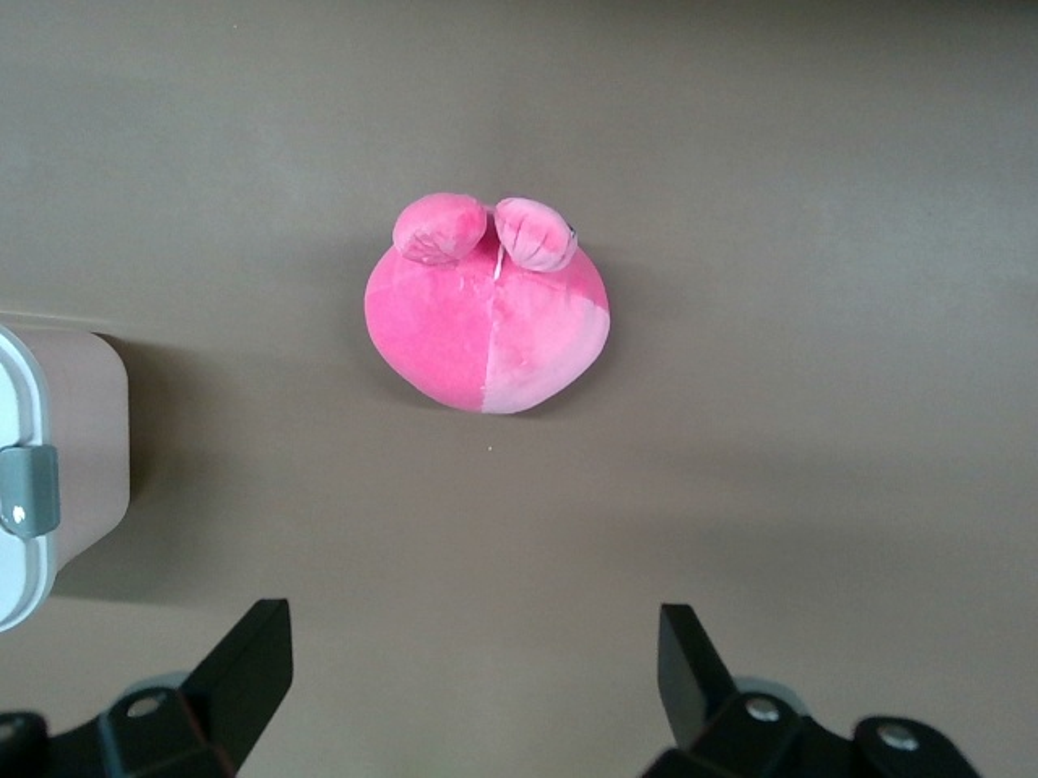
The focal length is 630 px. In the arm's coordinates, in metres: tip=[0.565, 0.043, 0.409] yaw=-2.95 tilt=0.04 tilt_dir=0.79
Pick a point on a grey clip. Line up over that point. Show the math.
Grey clip: at (30, 506)
Going straight down, the gripper lands at: (517, 411)
Error right in the picture ≈ -0.339 m
Error up in the picture ≈ -0.051 m
Picture right, in the arm's axes = (cos(yaw), sin(yaw)) = (cos(-2.95), sin(-2.95)) = (-0.982, -0.190)
Picture up, in the arm's axes = (-sin(yaw), cos(yaw)) = (0.190, -0.982)
Move = error right × picture right + error up × picture up = -0.339 × (-0.982, -0.190) + (-0.051) × (0.190, -0.982) = (0.323, 0.114) m
New position = tip + move = (0.565, 0.043) + (0.323, 0.114) = (0.888, 0.157) m
Length of the move = √(0.323² + 0.114²) = 0.343 m
Lined up before moving (within 0.02 m)? 0.343 ≥ 0.02, so no
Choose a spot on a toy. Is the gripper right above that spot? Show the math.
Toy: at (484, 299)
Going straight down, the gripper lands at: (517, 411)
Error right in the picture ≈ -0.018 m
Error up in the picture ≈ 0.086 m
Picture right, in the arm's axes = (cos(yaw), sin(yaw)) = (cos(-2.95), sin(-2.95)) = (-0.982, -0.190)
Picture up, in the arm's axes = (-sin(yaw), cos(yaw)) = (0.190, -0.982)
Move = error right × picture right + error up × picture up = -0.018 × (-0.982, -0.190) + 0.086 × (0.190, -0.982) = (0.034, -0.081) m
New position = tip + move = (0.565, 0.043) + (0.034, -0.081) = (0.599, -0.038) m
Length of the move = √(0.034² + (-0.081)²) = 0.088 m
Lined up (within 0.02 m)? 0.088 ≥ 0.02, so no
